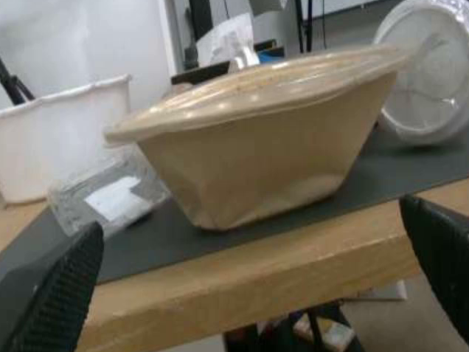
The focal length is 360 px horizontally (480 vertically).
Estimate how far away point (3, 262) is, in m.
0.293
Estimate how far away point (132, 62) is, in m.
0.768
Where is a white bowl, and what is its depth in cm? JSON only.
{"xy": [49, 137], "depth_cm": 43.2}
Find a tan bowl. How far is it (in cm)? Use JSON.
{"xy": [256, 134], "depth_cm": 19.2}
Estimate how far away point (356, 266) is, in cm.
18.8
